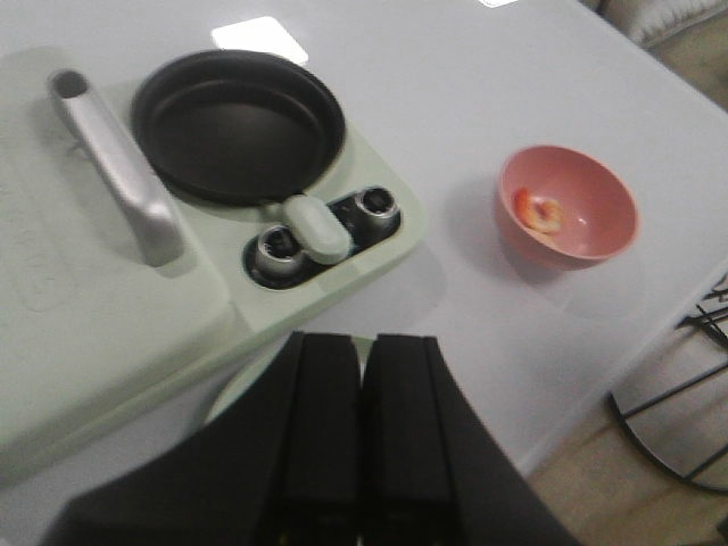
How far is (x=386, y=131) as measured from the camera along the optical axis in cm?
59.9

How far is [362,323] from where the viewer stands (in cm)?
45.7

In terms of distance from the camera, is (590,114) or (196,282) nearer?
(196,282)

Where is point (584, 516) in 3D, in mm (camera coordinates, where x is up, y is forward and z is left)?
(-578, 1207, -470)

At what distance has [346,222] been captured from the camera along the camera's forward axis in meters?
0.43

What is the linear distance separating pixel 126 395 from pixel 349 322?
0.19 m

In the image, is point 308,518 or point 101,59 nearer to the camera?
point 308,518

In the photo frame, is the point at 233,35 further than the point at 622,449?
No

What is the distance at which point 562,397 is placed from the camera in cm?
45.9

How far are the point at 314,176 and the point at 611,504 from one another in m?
1.16

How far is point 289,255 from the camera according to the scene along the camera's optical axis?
15.04 inches

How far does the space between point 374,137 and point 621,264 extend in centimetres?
28.1

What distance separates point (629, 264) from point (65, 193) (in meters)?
0.50

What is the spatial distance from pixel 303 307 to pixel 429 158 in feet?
0.88

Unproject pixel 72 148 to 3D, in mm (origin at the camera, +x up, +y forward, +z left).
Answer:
(63, 357, 186)

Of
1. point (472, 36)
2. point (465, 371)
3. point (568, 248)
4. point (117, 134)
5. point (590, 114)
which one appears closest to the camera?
point (117, 134)

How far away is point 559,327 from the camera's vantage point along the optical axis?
499mm

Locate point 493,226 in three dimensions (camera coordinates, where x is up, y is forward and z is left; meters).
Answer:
(0.020, 0.552, -0.127)

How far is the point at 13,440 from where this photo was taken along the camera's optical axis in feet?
0.91

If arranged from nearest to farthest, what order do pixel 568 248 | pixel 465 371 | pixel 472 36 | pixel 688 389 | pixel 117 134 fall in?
1. pixel 117 134
2. pixel 465 371
3. pixel 568 248
4. pixel 472 36
5. pixel 688 389

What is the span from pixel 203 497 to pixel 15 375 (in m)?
0.27

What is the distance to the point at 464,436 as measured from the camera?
0.08 metres

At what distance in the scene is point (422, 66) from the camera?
2.223ft
